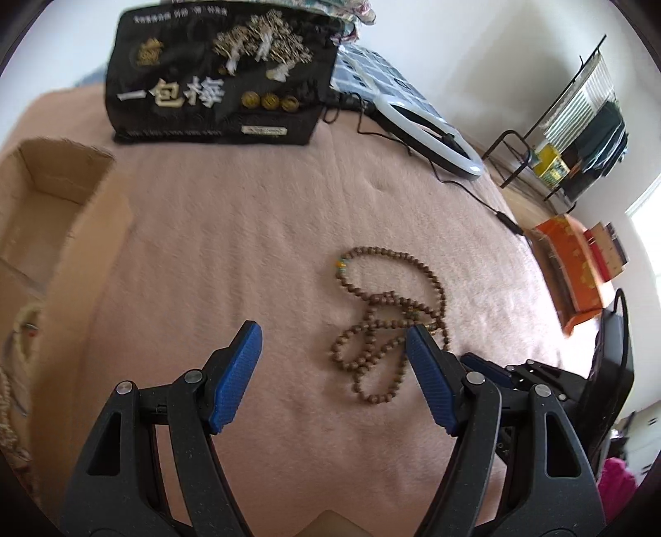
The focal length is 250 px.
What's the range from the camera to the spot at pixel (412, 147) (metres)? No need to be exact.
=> The spot at pixel (412, 147) sits about 0.35 metres away.
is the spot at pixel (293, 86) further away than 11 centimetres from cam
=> yes
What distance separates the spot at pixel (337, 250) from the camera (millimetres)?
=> I'd say 209 millimetres.
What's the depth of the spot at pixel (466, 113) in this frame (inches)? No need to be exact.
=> Approximately 58 inches.
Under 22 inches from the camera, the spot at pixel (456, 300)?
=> yes
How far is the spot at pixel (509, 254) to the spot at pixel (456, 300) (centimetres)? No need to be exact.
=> They're about 19 centimetres apart.
